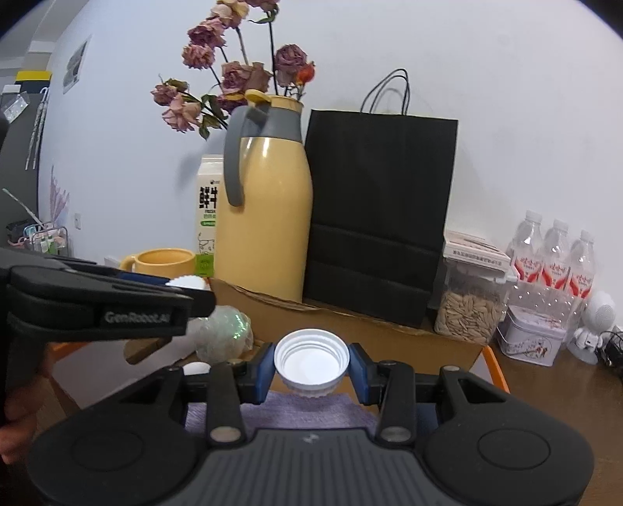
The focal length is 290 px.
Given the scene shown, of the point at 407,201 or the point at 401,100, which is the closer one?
the point at 407,201

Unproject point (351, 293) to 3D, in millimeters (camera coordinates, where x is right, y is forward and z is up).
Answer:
(64, 471, -20)

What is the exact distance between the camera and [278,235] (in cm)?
36.7

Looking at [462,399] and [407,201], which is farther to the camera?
[407,201]

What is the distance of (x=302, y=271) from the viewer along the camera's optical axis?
0.423 m

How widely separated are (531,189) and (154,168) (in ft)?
3.267

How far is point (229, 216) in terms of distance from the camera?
357 mm

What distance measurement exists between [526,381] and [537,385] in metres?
0.019

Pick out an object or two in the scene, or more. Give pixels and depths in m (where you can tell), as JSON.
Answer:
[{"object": "upturned white cap", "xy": [312, 356], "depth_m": 0.142}, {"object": "clear wrapped ball", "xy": [224, 331]}, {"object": "purple cloth", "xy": [280, 413]}]

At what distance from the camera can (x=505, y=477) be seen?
0.116ft

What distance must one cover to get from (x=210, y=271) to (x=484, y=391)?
0.495 meters

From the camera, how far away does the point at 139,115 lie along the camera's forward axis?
2.481ft

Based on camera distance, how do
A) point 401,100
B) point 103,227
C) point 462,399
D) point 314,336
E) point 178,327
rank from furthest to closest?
point 103,227 > point 401,100 > point 314,336 > point 178,327 > point 462,399

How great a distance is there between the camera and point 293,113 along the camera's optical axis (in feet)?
1.137

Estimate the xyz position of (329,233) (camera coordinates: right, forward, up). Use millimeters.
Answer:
(28, 469, 78)

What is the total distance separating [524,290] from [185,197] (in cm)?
83.5

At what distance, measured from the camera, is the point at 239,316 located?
0.288m

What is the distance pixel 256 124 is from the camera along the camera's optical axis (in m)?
0.334
